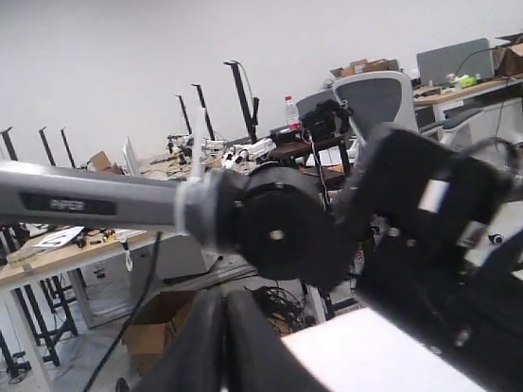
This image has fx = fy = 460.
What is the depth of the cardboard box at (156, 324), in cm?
235.5
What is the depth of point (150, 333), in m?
2.12
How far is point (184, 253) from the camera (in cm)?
327.5
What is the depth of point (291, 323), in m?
2.05
